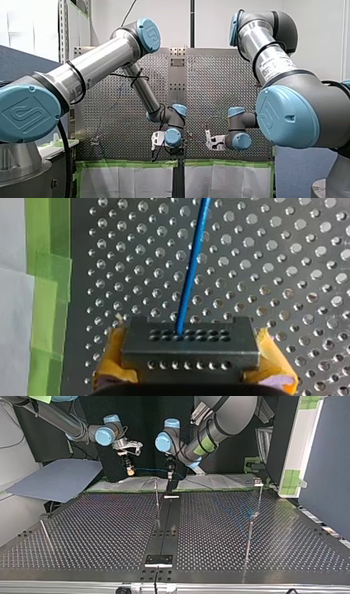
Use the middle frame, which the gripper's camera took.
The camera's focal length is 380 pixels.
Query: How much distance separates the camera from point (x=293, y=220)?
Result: 31.7 cm
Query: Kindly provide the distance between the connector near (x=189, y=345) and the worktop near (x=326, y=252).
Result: 24.1 cm
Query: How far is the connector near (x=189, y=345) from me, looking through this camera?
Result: 11.5 cm
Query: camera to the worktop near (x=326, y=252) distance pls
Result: 31.7 cm
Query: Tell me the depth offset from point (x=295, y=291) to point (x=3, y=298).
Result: 9.3 cm
